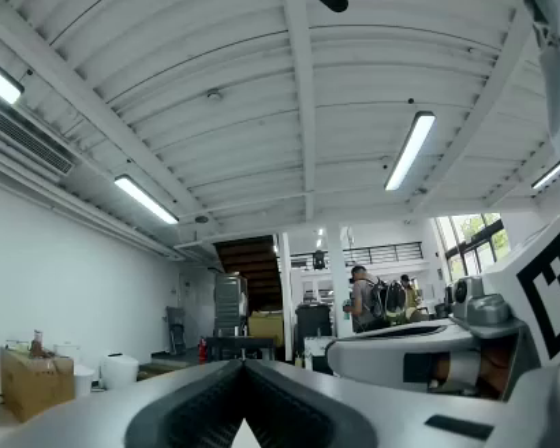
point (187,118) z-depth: 1.79 meters
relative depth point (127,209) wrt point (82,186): 0.75 meters
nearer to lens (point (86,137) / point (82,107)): Point (82,107)
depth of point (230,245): 4.27 meters
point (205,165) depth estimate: 2.43 meters
